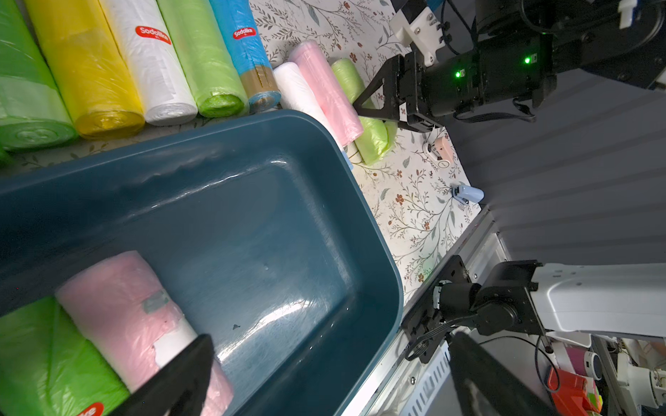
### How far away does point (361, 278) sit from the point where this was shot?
30.9 centimeters.

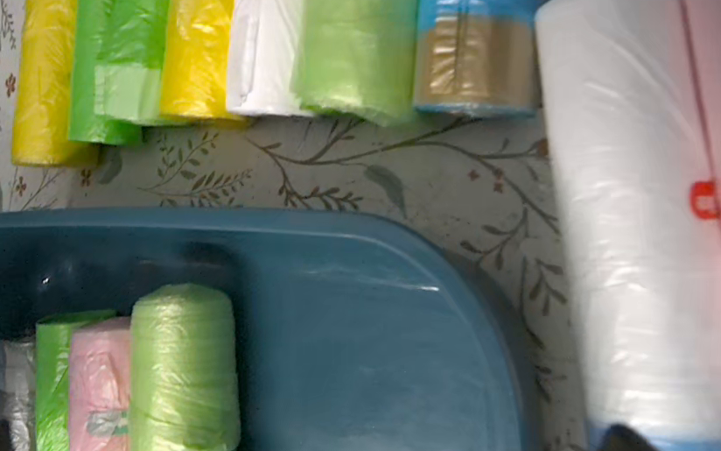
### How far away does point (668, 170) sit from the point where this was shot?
17.1 centimeters.

